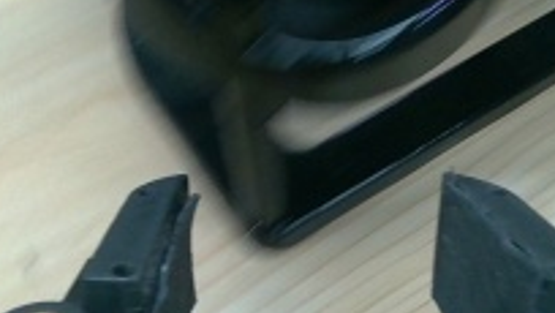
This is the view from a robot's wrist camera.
Of the spot at (202, 137) and the spot at (461, 216), the one farther from the camera is the spot at (202, 137).
Of the spot at (420, 66) and the spot at (428, 202), the one farther from the camera is the spot at (428, 202).
The spot at (393, 238) and the spot at (548, 126) sit about 91 mm from each other.
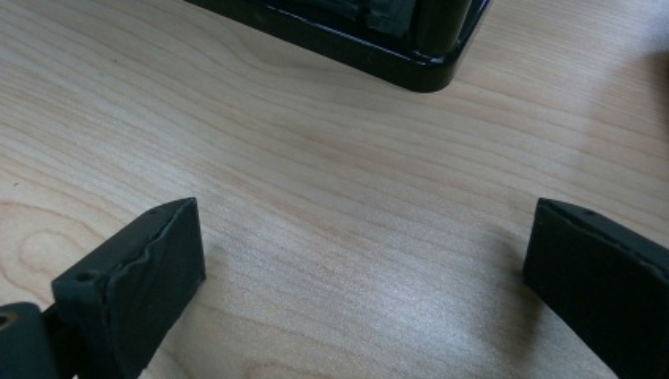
Of the spot at (59, 70) and the spot at (612, 243), the one farther from the camera is the spot at (59, 70).
Of the spot at (185, 335) and the spot at (300, 82), the one farther from the camera is the spot at (300, 82).
The spot at (500, 81) and the spot at (639, 37) sit about 65 mm from each other.
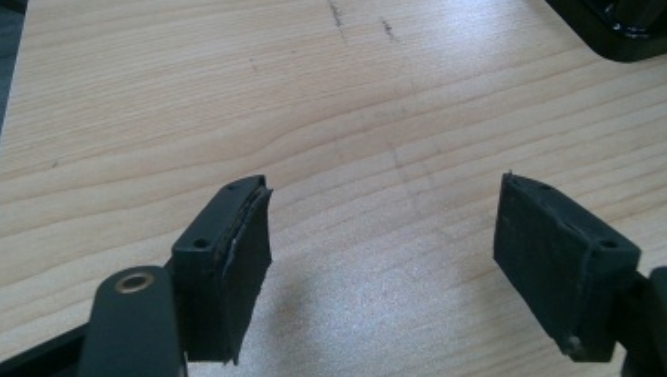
Of the spot at (338, 370) and the spot at (354, 181), the one farther from the camera is the spot at (354, 181).
Of the spot at (574, 75) and the spot at (352, 348), the one farther from the camera is the spot at (574, 75).
The spot at (574, 75) and the spot at (352, 348) sit about 138 mm from each other.
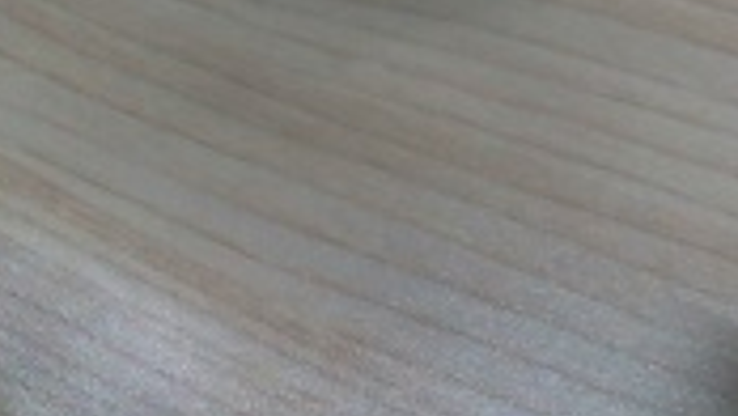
Of the spot at (167, 405) and the spot at (460, 61), the one farther from the camera is the spot at (460, 61).
The spot at (345, 222) and the spot at (277, 303) sit about 13 mm from each other.
